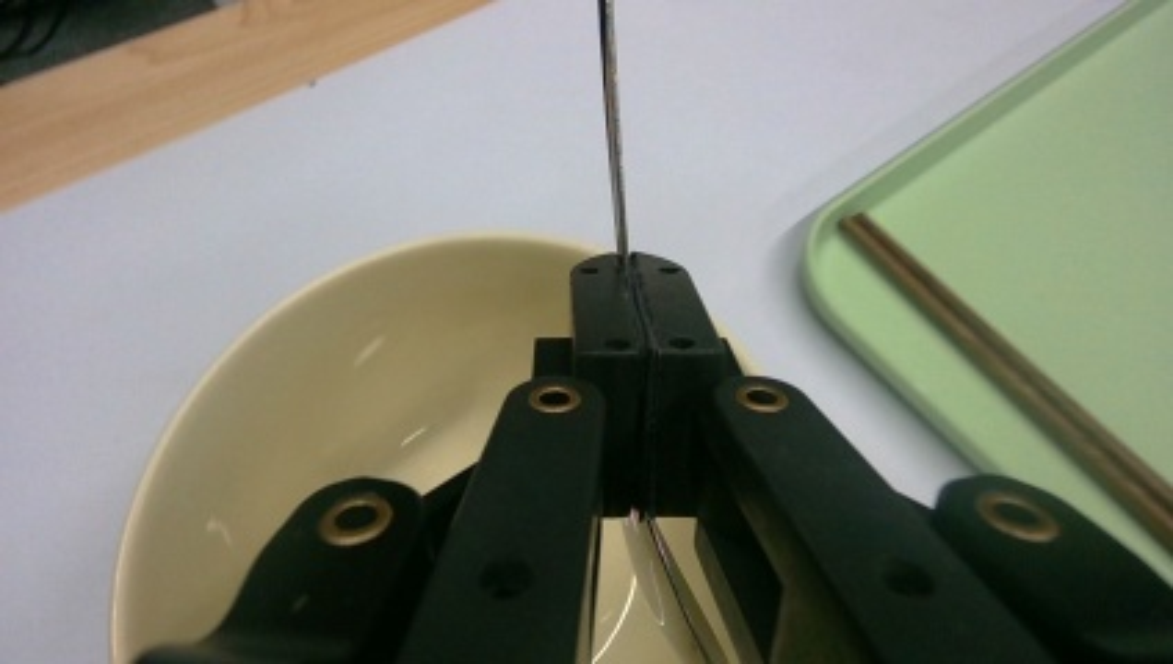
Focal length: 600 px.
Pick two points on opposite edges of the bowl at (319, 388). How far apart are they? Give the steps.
True size: about 10.6 cm
Opposite edges: (118, 548), (584, 249)
Size in pixels = sqrt((584 - 118)^2 + (548 - 249)^2) = 554 px
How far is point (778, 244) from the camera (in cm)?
22.8
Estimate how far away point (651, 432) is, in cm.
8.7
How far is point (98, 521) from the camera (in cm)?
16.7
